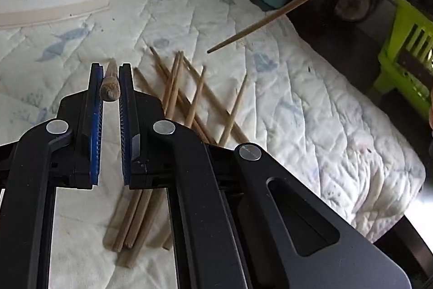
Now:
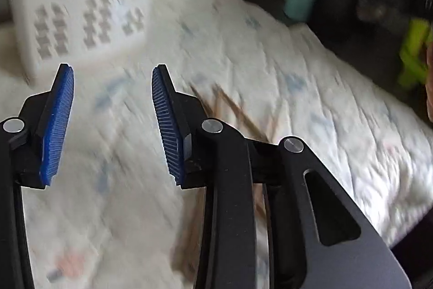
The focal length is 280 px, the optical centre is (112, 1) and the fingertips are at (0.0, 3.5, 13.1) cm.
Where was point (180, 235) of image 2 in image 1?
[117, 206]
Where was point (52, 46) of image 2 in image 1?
out of view
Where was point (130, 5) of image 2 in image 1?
out of view
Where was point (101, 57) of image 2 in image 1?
[59, 4]
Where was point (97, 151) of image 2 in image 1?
[38, 99]
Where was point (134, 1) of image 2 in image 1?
out of view
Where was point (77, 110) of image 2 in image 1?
[25, 55]
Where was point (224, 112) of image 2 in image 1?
[184, 79]
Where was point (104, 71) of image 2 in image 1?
[60, 21]
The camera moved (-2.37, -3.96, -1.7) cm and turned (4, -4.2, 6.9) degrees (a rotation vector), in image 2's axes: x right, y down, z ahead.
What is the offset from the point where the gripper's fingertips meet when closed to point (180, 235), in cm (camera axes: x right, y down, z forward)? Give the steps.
Same point in image 1: (117, 206)
Lens distortion: too large to triangulate
Depth by eye ≈ 17.9 cm
Right of the camera ≈ 6.1 cm
Down from the camera ≈ 20.9 cm
From the fingertips = (right, down, depth) − fingertips = (6.1, 20.9, 17.9) − (0.0, 3.5, 13.1) = (6.1, 17.4, 4.8) cm
Between the fingers? no
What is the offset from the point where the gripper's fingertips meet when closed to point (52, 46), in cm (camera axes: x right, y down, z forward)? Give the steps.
Same point in image 1: out of view, so can't triangulate
Depth by eye ≈ 33.8 cm
Right of the camera ≈ -7.4 cm
Down from the camera ≈ 5.6 cm
From the fingertips = (right, down, depth) − fingertips = (-7.4, 5.6, 33.8) − (0.0, 3.5, 13.1) = (-7.4, 2.1, 20.7) cm
Between the fingers? no
